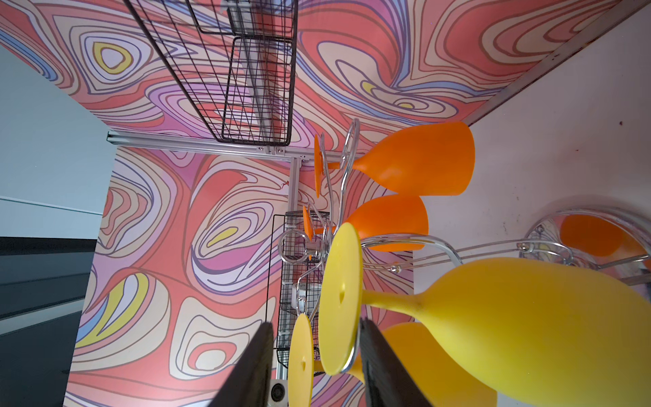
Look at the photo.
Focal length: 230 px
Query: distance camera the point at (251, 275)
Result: Roughly 0.694 meters.
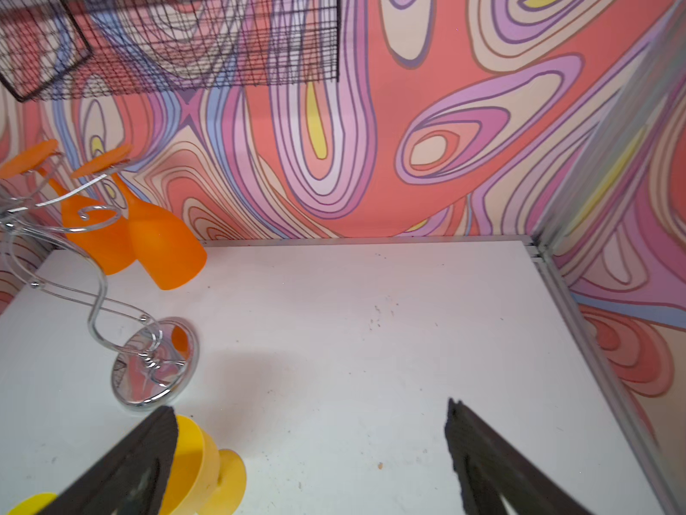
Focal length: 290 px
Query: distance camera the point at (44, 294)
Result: Roughly 0.574 meters.
